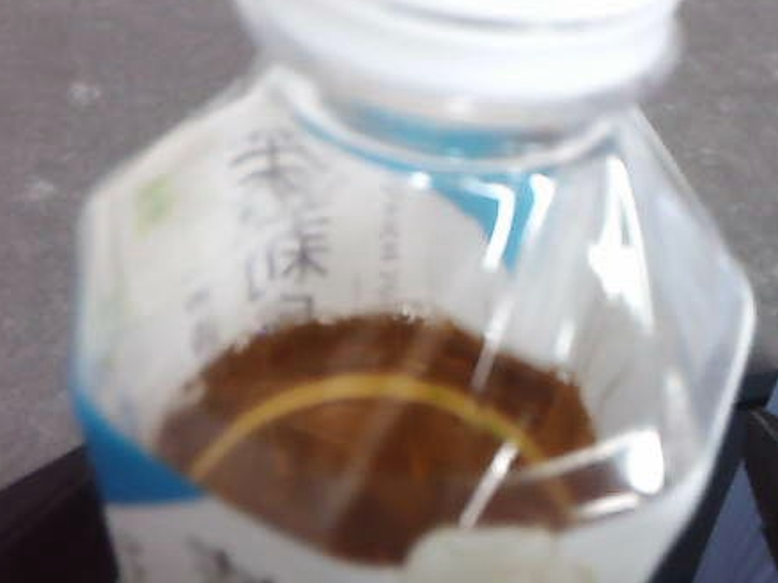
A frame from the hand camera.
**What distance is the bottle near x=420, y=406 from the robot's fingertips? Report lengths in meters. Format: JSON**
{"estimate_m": 0.050}

